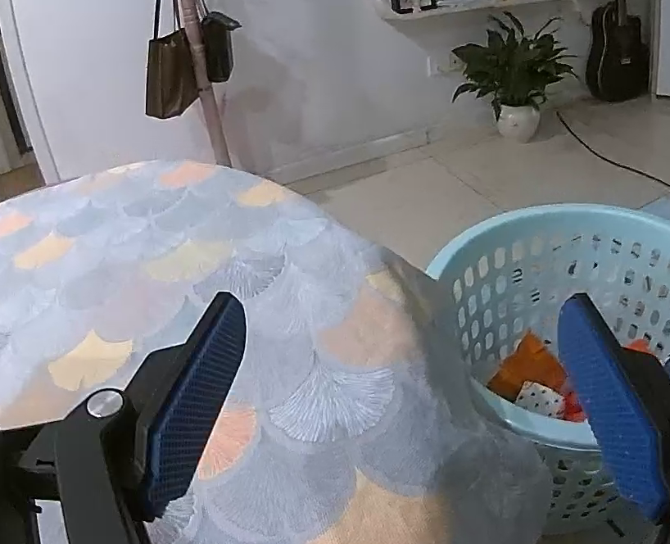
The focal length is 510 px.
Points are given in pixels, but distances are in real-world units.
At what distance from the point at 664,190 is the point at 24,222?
185.3 cm

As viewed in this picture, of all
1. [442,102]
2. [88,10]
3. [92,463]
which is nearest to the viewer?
[92,463]

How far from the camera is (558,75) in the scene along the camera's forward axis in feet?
5.780

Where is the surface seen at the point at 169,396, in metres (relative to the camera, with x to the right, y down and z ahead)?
(-0.028, 0.022, 0.080)

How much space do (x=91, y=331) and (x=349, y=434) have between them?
171 mm

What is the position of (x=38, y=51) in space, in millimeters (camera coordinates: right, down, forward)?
(-1089, -706, 1442)

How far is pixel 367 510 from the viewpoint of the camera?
175 millimetres

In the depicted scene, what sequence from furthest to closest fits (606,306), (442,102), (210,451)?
(442,102), (606,306), (210,451)

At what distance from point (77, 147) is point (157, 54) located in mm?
611

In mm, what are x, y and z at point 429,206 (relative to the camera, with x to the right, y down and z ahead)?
(324, -222, 1702)

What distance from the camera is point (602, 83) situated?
213.5 centimetres

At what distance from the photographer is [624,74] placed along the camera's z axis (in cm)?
212.8

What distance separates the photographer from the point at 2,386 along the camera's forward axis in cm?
25.0

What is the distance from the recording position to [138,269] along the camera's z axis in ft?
1.046

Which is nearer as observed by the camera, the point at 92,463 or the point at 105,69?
the point at 92,463

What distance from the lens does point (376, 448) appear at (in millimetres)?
196

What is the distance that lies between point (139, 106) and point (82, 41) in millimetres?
325

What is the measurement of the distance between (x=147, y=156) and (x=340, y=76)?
806 mm

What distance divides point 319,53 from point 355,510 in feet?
6.014

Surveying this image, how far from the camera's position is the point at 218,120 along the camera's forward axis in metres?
1.579

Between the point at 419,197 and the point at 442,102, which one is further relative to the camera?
the point at 442,102

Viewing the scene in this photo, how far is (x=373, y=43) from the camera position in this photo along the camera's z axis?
180.5cm
